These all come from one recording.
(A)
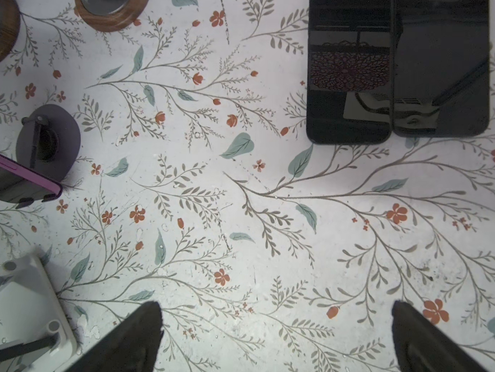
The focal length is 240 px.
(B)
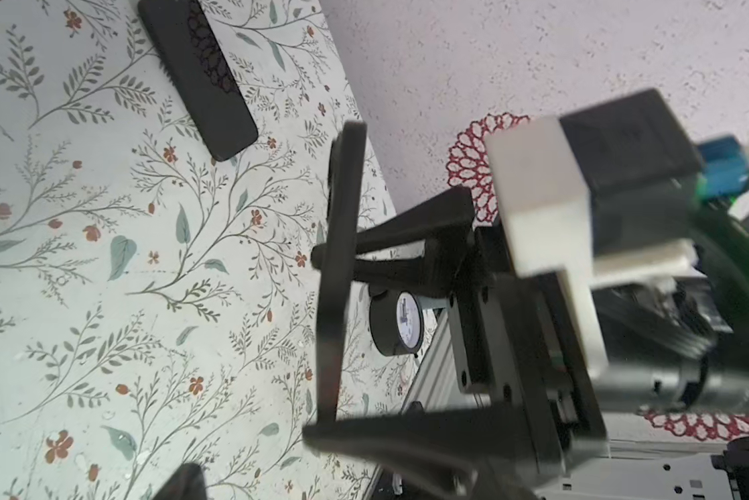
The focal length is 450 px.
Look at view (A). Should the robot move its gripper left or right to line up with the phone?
right
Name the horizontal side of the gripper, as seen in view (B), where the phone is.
left
